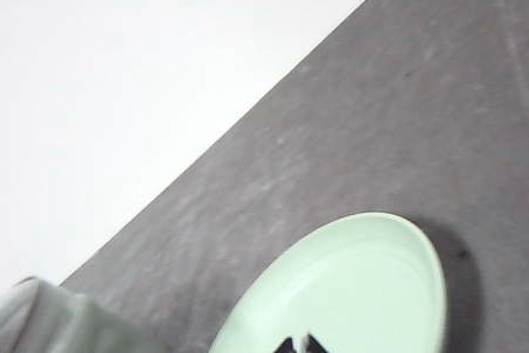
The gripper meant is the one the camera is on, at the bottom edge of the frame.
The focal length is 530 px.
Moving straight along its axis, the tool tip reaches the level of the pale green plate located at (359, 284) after 8 in.
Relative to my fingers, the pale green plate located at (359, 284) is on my right.
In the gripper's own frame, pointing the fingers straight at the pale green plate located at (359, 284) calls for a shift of 2 in right and 3 in down.
